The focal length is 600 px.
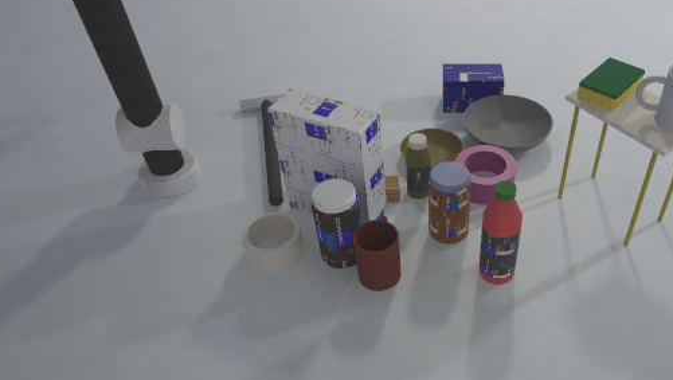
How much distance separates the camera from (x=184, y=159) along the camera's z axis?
1183 millimetres

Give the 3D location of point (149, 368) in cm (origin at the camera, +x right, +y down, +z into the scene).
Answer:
(-25.8, 25.2, 88.5)

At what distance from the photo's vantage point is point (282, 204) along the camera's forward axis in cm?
111.0

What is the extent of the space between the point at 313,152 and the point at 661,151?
1.711 ft

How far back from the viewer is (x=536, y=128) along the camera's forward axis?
1178 millimetres

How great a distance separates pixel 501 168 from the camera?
1086mm

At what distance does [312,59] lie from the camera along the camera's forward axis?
4.883 ft

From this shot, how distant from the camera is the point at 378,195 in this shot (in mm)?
1015

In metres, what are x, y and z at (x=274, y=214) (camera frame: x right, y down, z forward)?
(-0.099, 0.041, 1.023)

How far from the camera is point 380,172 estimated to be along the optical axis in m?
0.999

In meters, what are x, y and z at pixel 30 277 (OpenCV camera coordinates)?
(-0.484, 0.142, 1.047)

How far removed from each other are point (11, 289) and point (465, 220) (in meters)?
0.727

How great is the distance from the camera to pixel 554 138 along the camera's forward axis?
46.01 inches

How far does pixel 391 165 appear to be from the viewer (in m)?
1.160

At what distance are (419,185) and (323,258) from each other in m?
0.220
